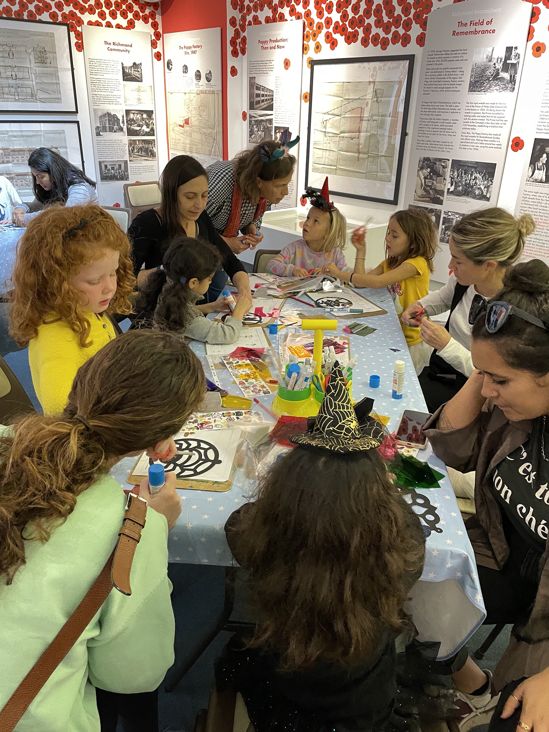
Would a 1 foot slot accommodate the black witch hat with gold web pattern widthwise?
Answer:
yes
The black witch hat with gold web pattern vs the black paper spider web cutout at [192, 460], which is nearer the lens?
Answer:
black witch hat with gold web pattern
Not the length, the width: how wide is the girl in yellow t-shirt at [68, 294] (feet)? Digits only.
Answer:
1.0
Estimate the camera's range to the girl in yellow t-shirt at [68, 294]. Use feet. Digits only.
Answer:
5.4
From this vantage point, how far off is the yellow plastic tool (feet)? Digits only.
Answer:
5.9
